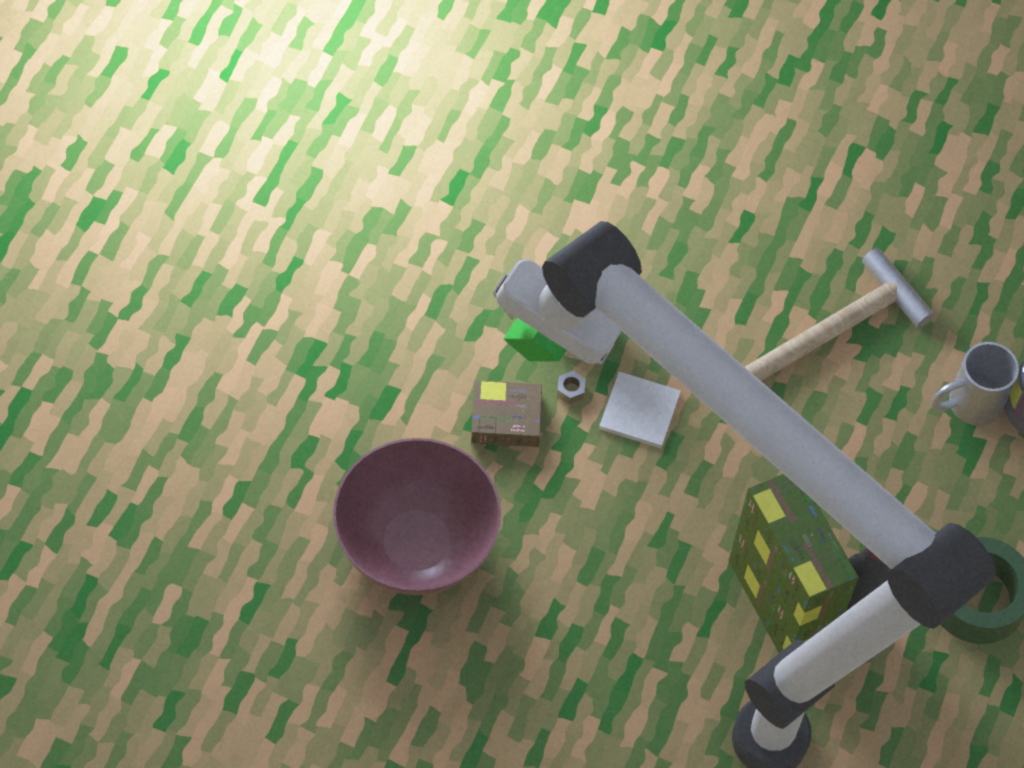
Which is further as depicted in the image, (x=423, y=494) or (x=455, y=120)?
(x=455, y=120)

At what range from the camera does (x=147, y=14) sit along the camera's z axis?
3.385 metres

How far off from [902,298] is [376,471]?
2.244ft

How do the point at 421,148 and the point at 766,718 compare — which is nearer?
the point at 766,718

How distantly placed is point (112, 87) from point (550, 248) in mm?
598

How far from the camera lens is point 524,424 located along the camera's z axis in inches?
121.89

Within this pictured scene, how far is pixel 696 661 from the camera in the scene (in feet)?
9.828

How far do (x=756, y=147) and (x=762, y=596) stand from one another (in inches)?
25.23

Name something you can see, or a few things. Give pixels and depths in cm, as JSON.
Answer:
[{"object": "bowl", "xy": [417, 515], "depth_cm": 306.3}, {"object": "box", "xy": [506, 413], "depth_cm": 310.2}]

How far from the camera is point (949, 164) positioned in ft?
10.906

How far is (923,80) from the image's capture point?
11.099 feet

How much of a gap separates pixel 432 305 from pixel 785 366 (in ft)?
1.423

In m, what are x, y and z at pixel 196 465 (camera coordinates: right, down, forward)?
(-0.370, 0.096, 3.087)

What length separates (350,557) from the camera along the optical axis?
2.954 meters

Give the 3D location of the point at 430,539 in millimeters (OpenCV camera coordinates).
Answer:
(-94, 180, 3050)

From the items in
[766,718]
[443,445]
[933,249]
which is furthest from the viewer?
[933,249]

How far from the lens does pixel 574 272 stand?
98.23 inches

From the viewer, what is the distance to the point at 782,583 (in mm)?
2893
